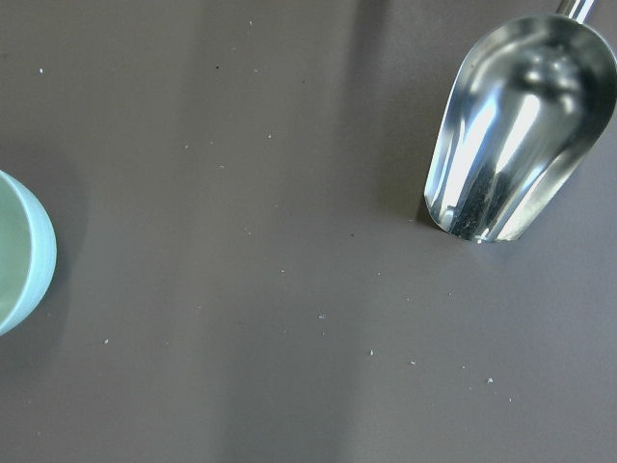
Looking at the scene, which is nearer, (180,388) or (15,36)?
(180,388)

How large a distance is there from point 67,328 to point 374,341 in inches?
9.09

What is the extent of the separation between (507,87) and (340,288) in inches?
6.76

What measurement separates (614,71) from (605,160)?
0.210ft

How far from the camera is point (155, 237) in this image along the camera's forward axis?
1.099ft

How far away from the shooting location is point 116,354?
0.331 m

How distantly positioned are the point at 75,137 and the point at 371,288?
257mm

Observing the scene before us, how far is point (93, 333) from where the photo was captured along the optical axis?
334 mm

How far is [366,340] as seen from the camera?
0.311 meters

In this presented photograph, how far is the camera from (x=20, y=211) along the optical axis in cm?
33.0

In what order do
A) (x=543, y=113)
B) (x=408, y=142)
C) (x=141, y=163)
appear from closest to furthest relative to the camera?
(x=543, y=113) → (x=408, y=142) → (x=141, y=163)

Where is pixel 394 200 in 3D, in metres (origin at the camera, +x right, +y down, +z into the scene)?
(0.061, -0.021, 0.317)

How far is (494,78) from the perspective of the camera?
282 mm

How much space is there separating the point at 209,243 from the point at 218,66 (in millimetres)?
136

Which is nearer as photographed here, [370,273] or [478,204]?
[478,204]

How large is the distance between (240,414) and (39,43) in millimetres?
332

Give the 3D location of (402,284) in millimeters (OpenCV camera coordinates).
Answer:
(66, 38, 311)

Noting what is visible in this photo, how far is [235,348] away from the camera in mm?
321

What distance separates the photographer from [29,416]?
334 millimetres

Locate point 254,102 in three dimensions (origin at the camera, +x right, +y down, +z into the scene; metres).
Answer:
(-0.041, -0.096, 0.335)

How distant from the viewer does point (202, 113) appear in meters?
0.339

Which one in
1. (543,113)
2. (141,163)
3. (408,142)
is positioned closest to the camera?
(543,113)

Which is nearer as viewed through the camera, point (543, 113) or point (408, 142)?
point (543, 113)
